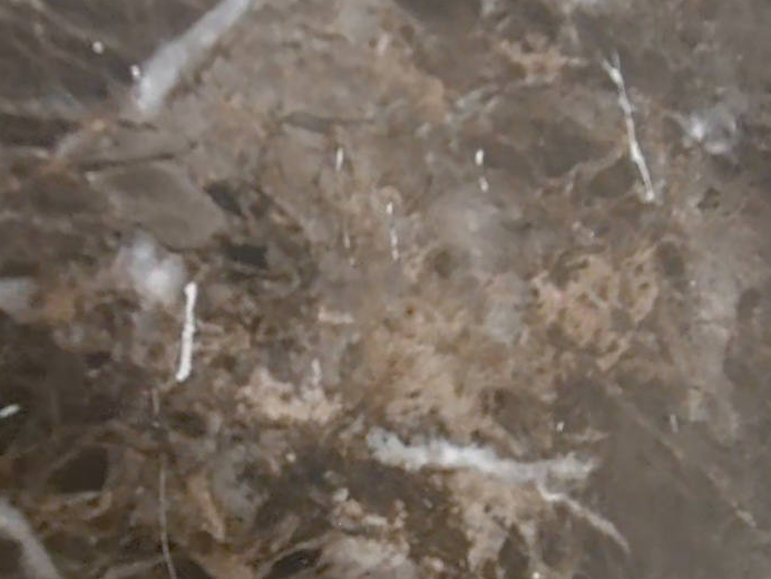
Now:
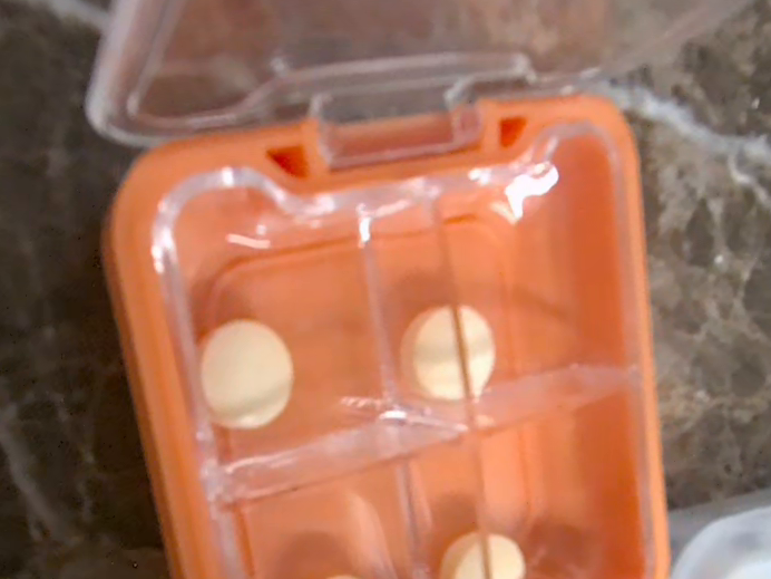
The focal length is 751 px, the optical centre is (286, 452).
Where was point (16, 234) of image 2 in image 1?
out of view
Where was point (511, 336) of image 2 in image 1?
out of view
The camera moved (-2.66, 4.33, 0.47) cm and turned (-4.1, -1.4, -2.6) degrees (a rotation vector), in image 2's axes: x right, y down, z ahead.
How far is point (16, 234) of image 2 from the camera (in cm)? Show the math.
In image 1: out of view, so can't triangulate
Estimated depth ≈ 8.2 cm
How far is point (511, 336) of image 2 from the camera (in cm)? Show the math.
In image 1: out of view, so can't triangulate
Estimated depth ≈ 10.0 cm
